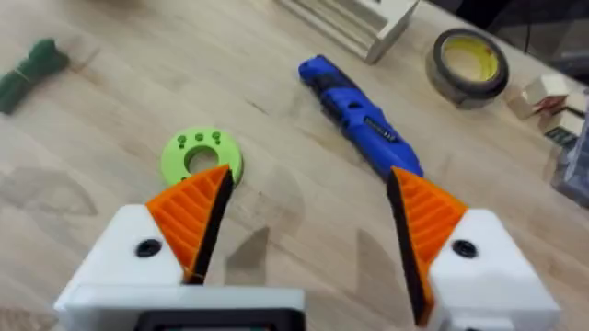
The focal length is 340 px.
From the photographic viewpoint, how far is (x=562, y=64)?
5.213 ft

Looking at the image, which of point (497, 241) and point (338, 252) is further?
point (338, 252)

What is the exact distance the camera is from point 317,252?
0.376 meters

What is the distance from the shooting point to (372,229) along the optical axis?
39.2cm

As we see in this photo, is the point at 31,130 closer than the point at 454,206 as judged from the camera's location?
No

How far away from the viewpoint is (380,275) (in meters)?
0.374

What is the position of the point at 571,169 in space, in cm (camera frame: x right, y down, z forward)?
(33.7, 1.2, 41.6)

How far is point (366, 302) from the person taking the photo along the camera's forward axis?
36.3 centimetres

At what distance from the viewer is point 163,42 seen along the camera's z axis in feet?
1.481

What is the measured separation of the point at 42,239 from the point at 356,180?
347 mm

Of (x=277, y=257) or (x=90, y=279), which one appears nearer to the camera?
(x=90, y=279)

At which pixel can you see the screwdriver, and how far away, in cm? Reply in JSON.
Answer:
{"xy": [355, 116], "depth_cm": 39.9}

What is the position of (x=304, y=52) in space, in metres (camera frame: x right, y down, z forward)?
(0.008, -0.151, 0.471)

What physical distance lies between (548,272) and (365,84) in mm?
319

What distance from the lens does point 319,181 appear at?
40.5cm

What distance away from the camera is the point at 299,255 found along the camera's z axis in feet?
1.222

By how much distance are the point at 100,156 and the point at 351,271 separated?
0.313m

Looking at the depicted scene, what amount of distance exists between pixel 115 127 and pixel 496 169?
1.574ft
